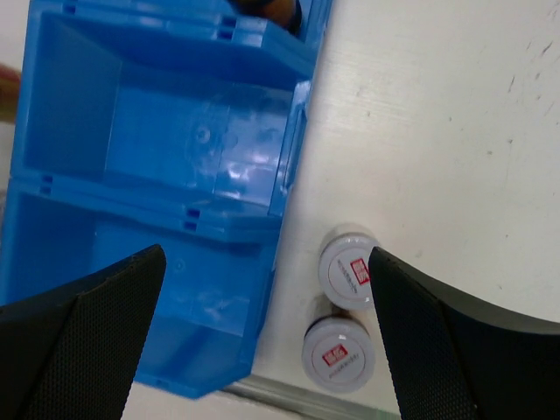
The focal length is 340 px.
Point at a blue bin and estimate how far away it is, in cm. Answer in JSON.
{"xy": [162, 118], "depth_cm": 38.5}
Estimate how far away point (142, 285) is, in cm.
12.5
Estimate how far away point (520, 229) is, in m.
0.342
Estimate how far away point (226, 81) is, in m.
0.371
